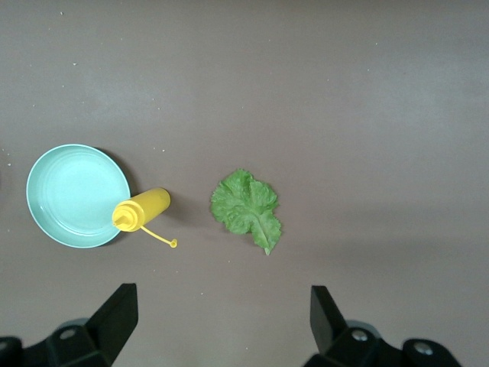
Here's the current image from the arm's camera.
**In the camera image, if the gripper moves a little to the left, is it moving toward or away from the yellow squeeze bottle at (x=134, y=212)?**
Toward

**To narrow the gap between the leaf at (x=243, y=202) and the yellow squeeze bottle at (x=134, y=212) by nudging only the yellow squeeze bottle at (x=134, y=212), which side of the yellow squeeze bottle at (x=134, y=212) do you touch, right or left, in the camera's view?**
Left

